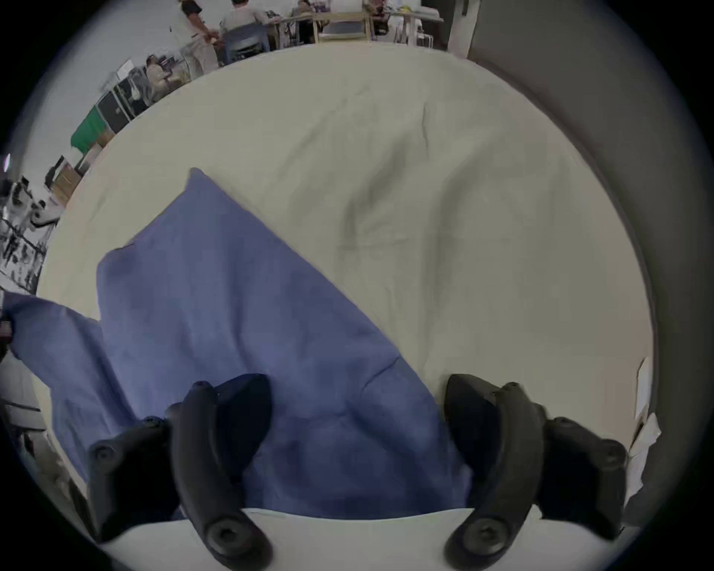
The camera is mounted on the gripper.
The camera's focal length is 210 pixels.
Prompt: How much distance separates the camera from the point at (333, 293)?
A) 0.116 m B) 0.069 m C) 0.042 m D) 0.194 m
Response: A)

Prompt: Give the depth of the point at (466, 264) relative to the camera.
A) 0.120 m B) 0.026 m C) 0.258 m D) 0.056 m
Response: A)

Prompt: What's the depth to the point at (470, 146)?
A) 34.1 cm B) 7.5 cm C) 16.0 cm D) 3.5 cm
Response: C)

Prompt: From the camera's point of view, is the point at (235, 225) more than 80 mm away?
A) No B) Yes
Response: B)

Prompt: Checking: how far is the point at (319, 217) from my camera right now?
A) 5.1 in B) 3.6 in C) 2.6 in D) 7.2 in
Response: A)

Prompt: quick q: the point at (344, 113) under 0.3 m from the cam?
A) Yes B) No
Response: A)

